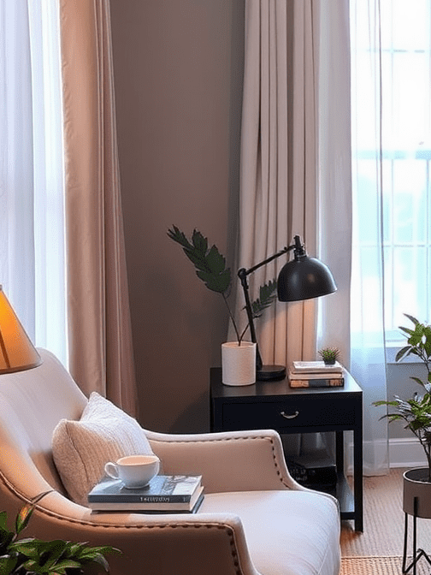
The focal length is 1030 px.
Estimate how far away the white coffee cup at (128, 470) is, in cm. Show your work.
Endpoints: (104, 471), (160, 467)
Real size ≈ 12.7 cm
Size in the image = √((160 − 104)² + (471 − 467)²) = 56 px
Distance = focal length × real size / size in the image = 1030 × 12.7 / 56 = 233.6 cm
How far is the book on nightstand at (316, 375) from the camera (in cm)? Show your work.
Endpoints: (288, 374), (343, 373)
Real size ≈ 20.6 cm
Size in the image = √((343 − 288)² + (374 − 373)²) = 55 px
Distance = focal length × real size / size in the image = 1030 × 20.6 / 55 = 385.8 cm
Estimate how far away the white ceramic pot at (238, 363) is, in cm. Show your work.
Endpoints: (236, 341), (236, 385)
Real size ≈ 16.3 cm
Size in the image = 385 − 341 = 44 px
Distance = focal length × real size / size in the image = 1030 × 16.3 / 44 = 381.6 cm
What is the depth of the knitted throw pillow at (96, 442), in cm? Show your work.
Endpoints: (62, 482), (138, 423)
Real size ≈ 22.8 cm
Size in the image = √((138 − 62)² + (482 − 423)²) = 96 px
Distance = focal length × real size / size in the image = 1030 × 22.8 / 96 = 244.6 cm
